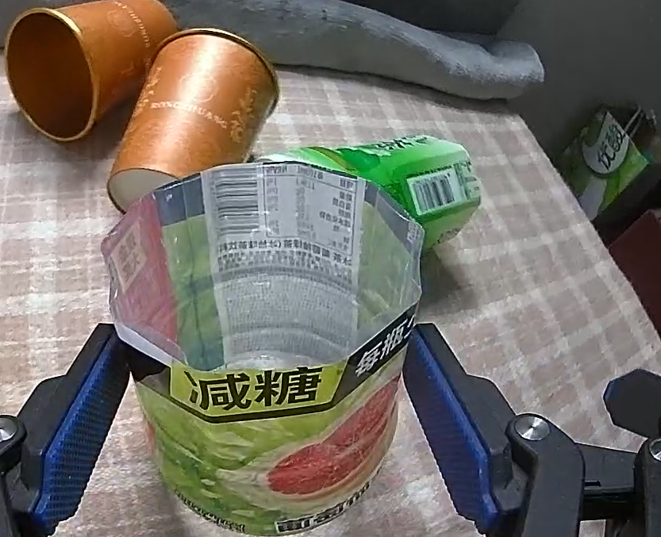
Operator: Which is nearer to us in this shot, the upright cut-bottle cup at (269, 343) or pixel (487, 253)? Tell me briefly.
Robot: That would be the upright cut-bottle cup at (269, 343).
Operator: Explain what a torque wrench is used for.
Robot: A torque wrench is used to tighten bolts or nuts to a specific torque.
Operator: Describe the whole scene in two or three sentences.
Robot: A cut-off plastic bottle with a colorful fruit label stands between two gripper fingers on a checked cloth surface. Behind it are two orange paper cups with gold rims and a green carton lying on its side. A grey padded roll runs along the back, and another green and white package is off to the right.
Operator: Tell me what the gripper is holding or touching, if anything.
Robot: The gripper's blue-padded fingers are on either side of a cut-off plastic bottle with a printed fruit label.
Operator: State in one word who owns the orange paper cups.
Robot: Unknown
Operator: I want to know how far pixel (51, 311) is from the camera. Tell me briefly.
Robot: It's about 17.6 centimeters away.
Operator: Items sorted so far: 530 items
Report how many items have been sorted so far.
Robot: 530 items
